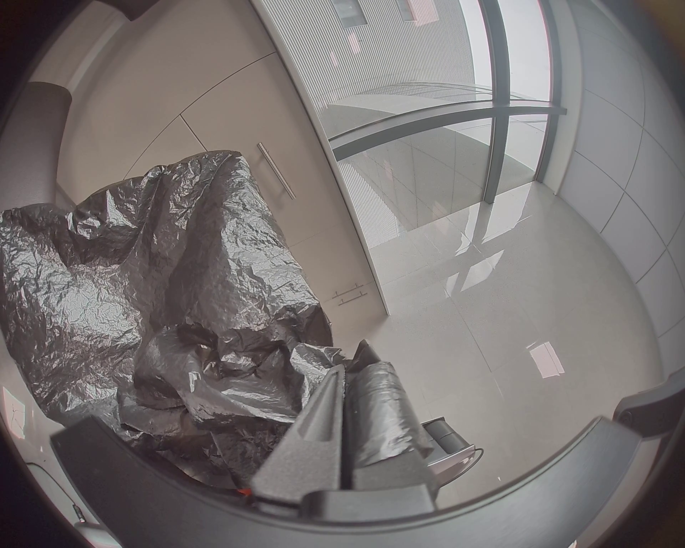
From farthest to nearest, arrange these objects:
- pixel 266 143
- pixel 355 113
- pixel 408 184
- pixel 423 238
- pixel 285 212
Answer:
pixel 423 238
pixel 408 184
pixel 355 113
pixel 285 212
pixel 266 143

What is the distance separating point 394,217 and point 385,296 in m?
0.596

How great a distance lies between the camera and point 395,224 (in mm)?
1388

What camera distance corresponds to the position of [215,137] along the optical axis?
0.279 meters

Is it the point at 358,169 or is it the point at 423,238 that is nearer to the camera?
the point at 358,169

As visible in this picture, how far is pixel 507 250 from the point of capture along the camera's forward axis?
1042mm

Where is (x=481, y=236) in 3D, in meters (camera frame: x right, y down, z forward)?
(1.056, -0.285, 1.185)

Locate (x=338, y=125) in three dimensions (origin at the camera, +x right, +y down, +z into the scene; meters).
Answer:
(-0.019, -0.741, 0.771)

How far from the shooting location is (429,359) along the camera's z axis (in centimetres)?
90.8

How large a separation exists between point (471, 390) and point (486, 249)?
94.5cm

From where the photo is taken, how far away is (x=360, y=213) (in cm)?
122.6

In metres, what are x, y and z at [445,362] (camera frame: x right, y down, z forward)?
(0.563, 0.480, 0.865)

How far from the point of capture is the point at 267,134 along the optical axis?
311 millimetres

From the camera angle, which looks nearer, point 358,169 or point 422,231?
point 358,169

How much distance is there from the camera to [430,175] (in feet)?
3.621

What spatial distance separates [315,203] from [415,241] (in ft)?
3.663

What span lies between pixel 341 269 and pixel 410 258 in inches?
31.24

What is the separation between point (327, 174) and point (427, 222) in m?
1.280

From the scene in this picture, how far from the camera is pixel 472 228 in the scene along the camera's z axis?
4.115 feet

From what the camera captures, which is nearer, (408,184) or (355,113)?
(355,113)

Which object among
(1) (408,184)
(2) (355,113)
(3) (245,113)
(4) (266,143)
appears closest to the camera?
(3) (245,113)

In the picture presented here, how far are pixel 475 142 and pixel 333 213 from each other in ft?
4.199

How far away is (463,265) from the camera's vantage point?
3.693 ft
